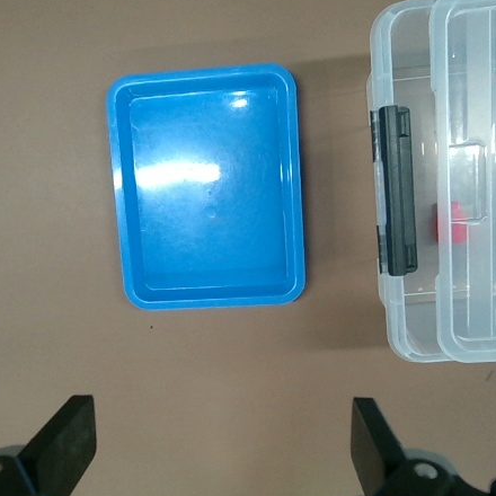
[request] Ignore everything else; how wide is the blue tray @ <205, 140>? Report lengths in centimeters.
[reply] 26 cm
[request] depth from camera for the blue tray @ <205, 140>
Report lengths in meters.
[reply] 0.63 m
